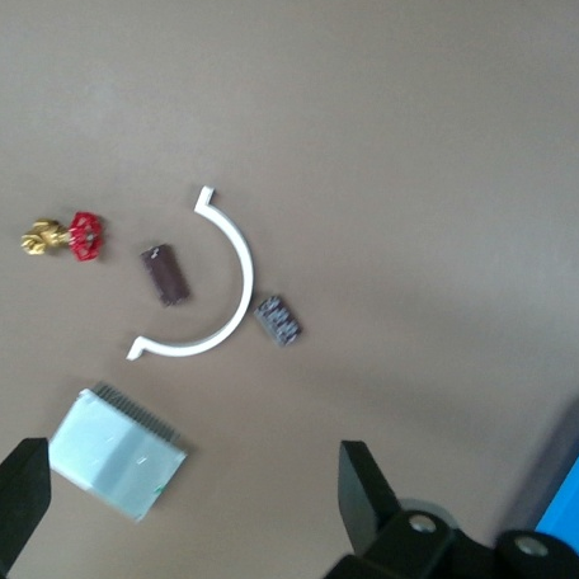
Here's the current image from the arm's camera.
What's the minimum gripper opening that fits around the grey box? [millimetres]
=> 131 millimetres
